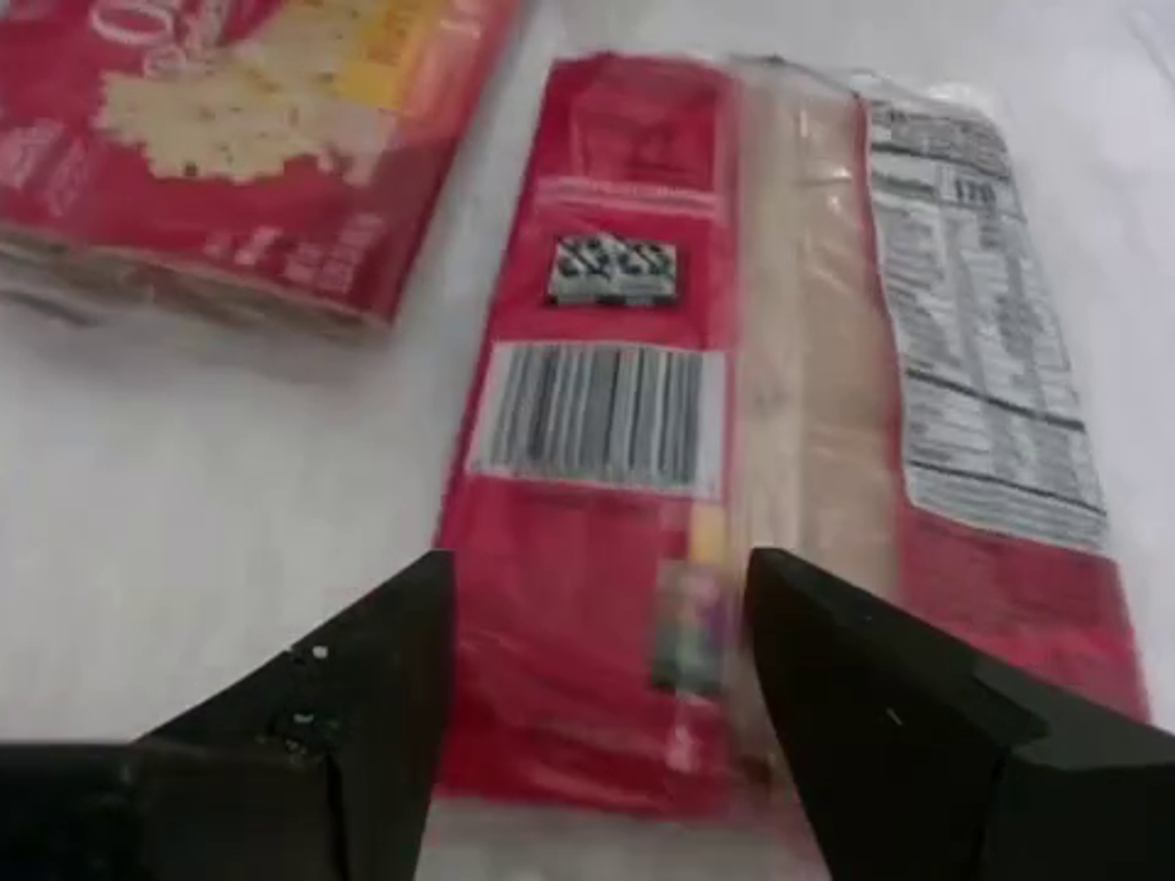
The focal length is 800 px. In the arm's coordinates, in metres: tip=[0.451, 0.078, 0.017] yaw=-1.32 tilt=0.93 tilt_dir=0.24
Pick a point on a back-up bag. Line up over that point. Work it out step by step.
Back-up bag: at (581, 698)
Where the gripper would land: (599, 578)
Error right in the image ≈ -0.003 m
Error up in the image ≈ -0.017 m
Image right, in the arm's axes = (cos(yaw), sin(yaw)) = (cos(-1.32), sin(-1.32)) = (0.248, -0.969)
Image up, in the arm's axes = (-sin(yaw), cos(yaw)) = (0.969, 0.248)
Move = error right · image right + error up · image up = -0.003 · (0.248, -0.969) + (-0.017) · (0.969, 0.248) = (-0.017, -0.001) m
Goal = tip + move = (0.451, 0.078) + (-0.017, -0.001) = (0.434, 0.077) m
Length of the move = √((-0.017)² + (-0.001)²) = 0.017 m
Lined up to begin with (within 0.02 m)? 0.017 < 0.02, so yes
